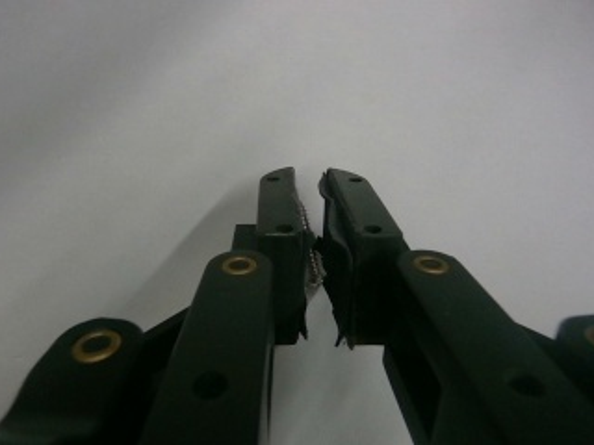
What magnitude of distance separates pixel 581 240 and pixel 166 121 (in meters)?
0.141

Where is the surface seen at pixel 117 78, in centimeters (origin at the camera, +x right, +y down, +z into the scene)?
(-5.0, -4.0, 11.1)

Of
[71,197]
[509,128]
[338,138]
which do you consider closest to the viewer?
[71,197]

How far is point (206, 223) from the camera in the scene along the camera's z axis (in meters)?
0.105

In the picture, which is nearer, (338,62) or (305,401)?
(305,401)

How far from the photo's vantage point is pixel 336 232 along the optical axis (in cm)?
8.9

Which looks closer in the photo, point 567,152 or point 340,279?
point 340,279

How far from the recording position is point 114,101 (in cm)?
10.8

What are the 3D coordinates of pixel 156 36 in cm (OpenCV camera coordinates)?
(-4.2, -5.6, 11.8)

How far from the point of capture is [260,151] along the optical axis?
11.6 cm

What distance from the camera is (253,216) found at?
0.110 m

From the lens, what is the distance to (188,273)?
10.0cm

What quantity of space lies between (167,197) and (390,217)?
5.7 centimetres

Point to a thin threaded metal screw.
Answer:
(312, 253)

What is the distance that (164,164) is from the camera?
0.107 meters

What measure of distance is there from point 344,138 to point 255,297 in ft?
0.246

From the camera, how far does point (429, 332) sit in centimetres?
6.1
